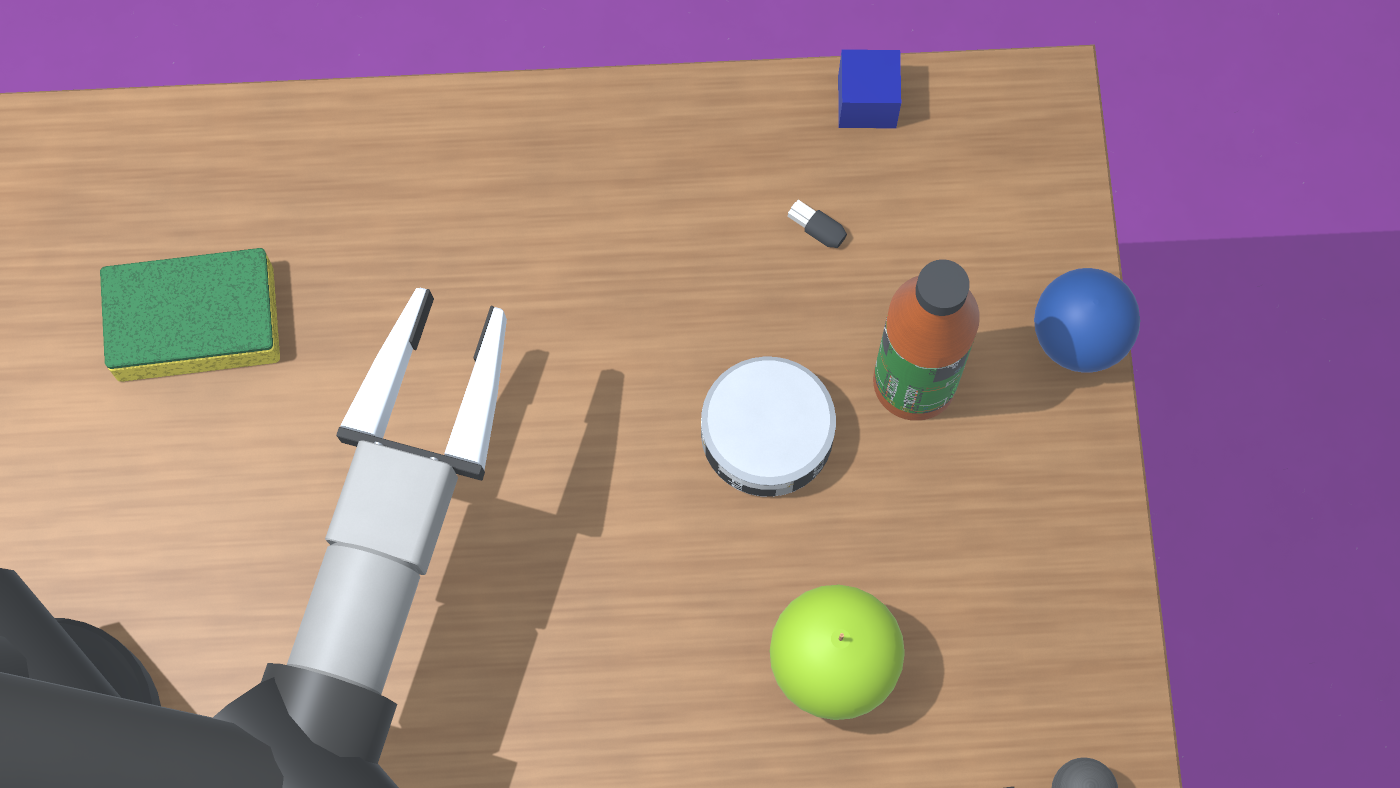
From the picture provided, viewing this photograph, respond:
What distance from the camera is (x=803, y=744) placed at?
1.380 m

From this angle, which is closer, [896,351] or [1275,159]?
[896,351]

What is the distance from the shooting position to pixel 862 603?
134.0cm

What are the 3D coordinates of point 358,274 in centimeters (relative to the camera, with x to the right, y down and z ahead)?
(-22.5, -7.9, 147.7)

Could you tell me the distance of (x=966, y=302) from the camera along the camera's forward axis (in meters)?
1.314

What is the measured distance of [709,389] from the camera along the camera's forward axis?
1420 mm

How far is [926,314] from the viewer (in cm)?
130.5

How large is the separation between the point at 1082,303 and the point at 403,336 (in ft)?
1.386

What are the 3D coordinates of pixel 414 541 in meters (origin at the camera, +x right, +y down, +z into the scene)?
(-0.161, 0.083, 1.268)

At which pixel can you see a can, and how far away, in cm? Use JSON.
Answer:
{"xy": [767, 426], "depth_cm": 140.8}

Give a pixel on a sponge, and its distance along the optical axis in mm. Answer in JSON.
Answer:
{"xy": [189, 314], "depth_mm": 1433}

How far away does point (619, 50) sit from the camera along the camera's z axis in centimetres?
228.3

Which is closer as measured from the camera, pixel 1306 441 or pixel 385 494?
pixel 385 494

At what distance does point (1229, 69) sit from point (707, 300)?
1.003 meters

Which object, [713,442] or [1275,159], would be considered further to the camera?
[1275,159]

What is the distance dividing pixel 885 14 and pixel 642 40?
0.821 feet

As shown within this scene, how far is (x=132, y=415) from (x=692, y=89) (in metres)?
0.429

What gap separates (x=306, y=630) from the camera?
125.1cm

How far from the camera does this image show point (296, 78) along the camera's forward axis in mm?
2272
